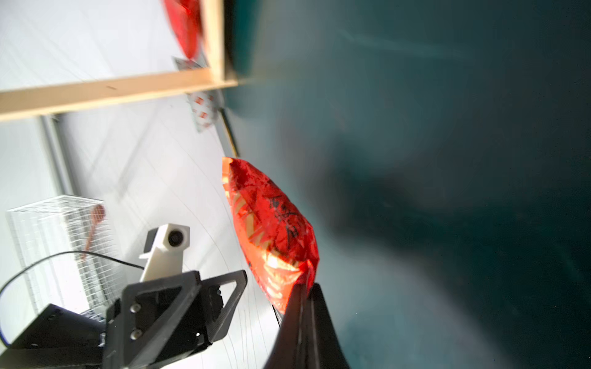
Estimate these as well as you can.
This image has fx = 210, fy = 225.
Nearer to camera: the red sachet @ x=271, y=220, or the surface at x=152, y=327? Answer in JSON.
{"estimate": "red sachet @ x=271, y=220"}
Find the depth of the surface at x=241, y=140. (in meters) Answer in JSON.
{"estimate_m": 0.31}
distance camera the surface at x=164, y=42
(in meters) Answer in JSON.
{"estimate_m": 0.53}
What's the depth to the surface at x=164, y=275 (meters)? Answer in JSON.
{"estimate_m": 0.23}
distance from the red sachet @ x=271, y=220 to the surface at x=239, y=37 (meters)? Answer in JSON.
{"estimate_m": 0.18}
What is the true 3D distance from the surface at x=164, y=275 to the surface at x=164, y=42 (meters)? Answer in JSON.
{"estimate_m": 0.56}
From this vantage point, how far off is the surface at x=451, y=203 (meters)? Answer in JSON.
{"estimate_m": 0.06}
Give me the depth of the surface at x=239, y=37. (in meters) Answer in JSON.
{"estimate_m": 0.20}
